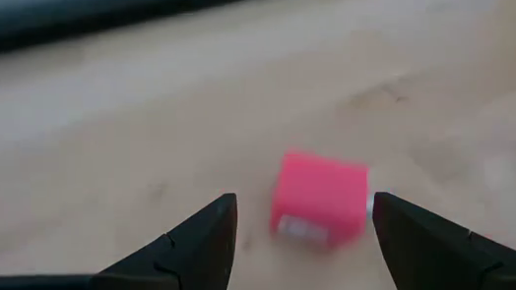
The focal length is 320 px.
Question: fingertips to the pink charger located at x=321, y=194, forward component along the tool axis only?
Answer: Along the gripper's pointing direction, the pink charger located at x=321, y=194 lies ahead of the fingertips by 3 centimeters.

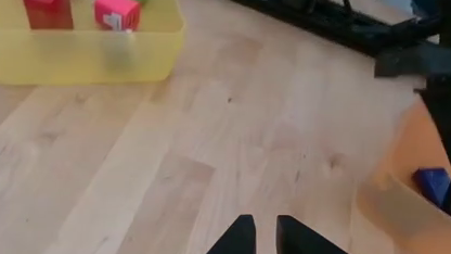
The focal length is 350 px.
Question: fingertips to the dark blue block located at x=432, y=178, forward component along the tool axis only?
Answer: Along the gripper's pointing direction, the dark blue block located at x=432, y=178 lies ahead of the fingertips by 24 centimeters.

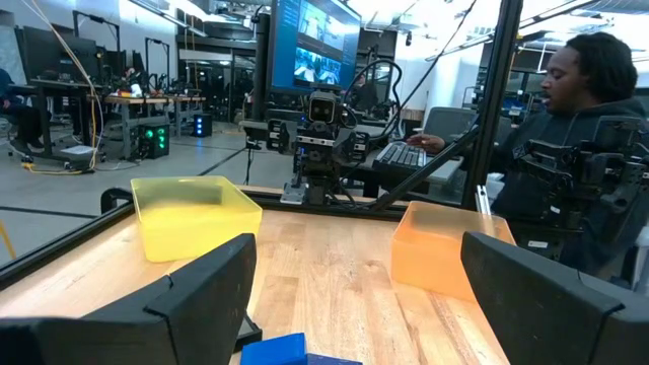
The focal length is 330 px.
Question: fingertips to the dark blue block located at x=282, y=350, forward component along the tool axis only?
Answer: Along the gripper's pointing direction, the dark blue block located at x=282, y=350 lies ahead of the fingertips by 14 centimeters.

